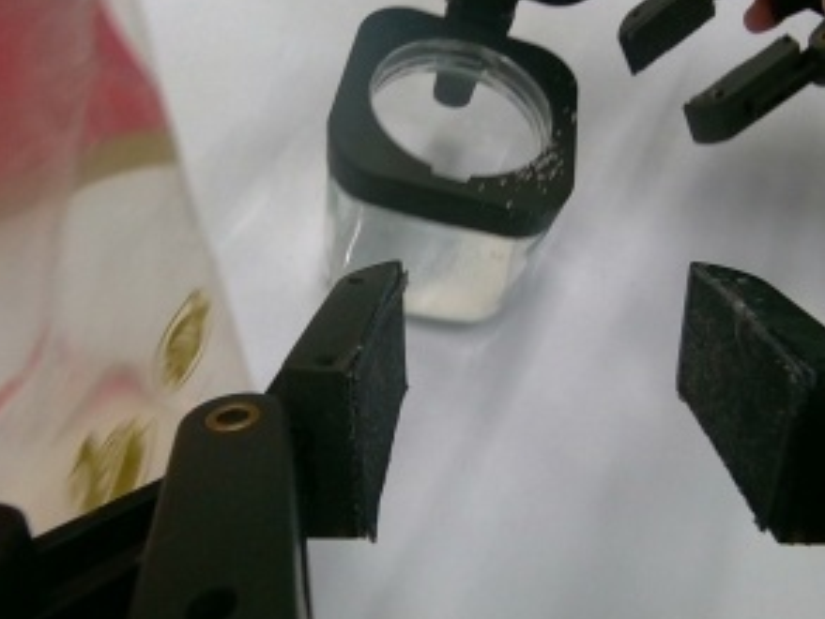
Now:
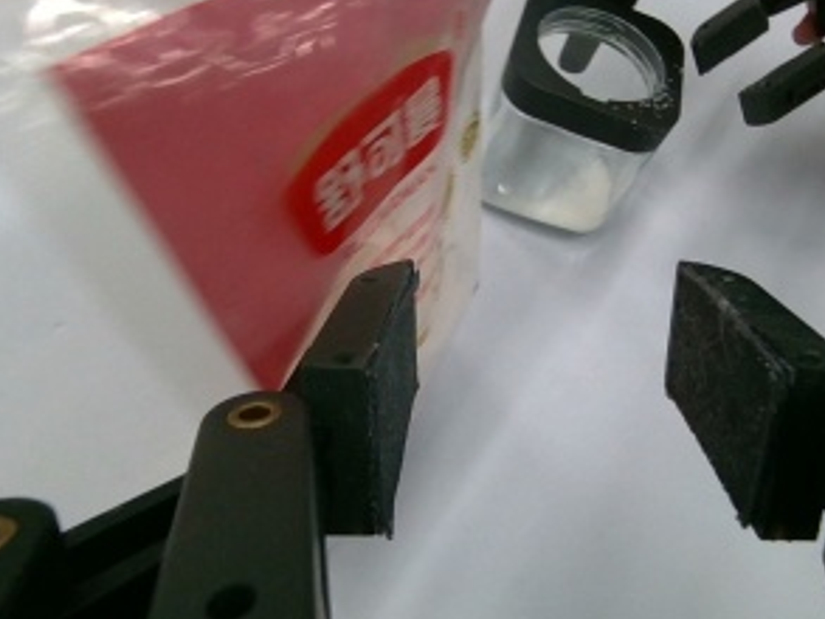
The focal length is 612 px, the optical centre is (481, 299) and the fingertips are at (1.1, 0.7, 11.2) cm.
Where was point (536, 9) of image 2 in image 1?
[370, 50]
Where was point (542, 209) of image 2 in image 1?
[420, 300]
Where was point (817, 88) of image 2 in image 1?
[783, 96]
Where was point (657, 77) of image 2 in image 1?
[544, 126]
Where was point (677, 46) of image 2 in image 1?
[566, 82]
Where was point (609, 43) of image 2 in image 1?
[483, 81]
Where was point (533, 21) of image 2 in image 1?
[366, 68]
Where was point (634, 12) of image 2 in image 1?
[510, 39]
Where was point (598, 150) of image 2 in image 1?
[469, 240]
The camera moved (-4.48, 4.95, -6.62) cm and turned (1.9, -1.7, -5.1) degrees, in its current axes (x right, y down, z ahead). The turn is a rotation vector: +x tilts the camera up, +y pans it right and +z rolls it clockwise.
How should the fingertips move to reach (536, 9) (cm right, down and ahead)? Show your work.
Match in image 1: (370, 50)
Lens distortion: small
With the camera's turn undone = (370, 50) rotated by (-1.9, 1.7, 5.1) degrees = (411, 66)
Shift in x = 411 - 536 = -125 px
Pixels from centre = 411 - 481 = -70 px
Depth = (focal length * move right - pixels from centre * move ahead) / shift = (612 * (-4.48) - (-70) * (-6.62)) / (-125) = (-2741.76 - 463.4) / (-125) = -3205.16 / (-125) = 25.6 cm
Right of the camera = (x - centre x) * depth / focal length = (536 - 481) * 25.6 / 612 = 2.3 cm
Down from the camera = (y - centre y) * depth / focal length = (9 - 299) * 25.6 / 612 = -12.1 cm
From the fingertips = (right, down, depth) - fingertips = (2.3, -12.1, 25.6) - (1.1, 0.7, 11.2) = (1.2, -12.8, 14.4) cm
Is that point where the fingertips would close? no
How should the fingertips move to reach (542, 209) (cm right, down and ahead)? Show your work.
Match in image 1: (420, 300)
Lens distortion: small
With the camera's turn undone = (420, 300) rotated by (-1.9, 1.7, 5.1) degrees = (437, 316)
Shift in y = 316 - 209 = 107 px
Pixels from centre = 316 - 299 = 17 px
Depth = (focal length * move down - pixels from centre * move ahead) / shift = (612 * 4.95 - 17 * (-6.62)) / 107 = (3029.4 - (-112.54)) / 107 = 3141.94 / 107 = 29.4 cm
Right of the camera = (x - centre x) * depth / focal length = (542 - 481) * 29.4 / 612 = 2.9 cm
Down from the camera = (y - centre y) * depth / focal length = (209 - 299) * 29.4 / 612 = -4.3 cm
From the fingertips = (right, down, depth) - fingertips = (2.9, -4.3, 29.4) - (1.1, 0.7, 11.2) = (1.8, -5.0, 18.2) cm
Is that point where the fingertips would close? no
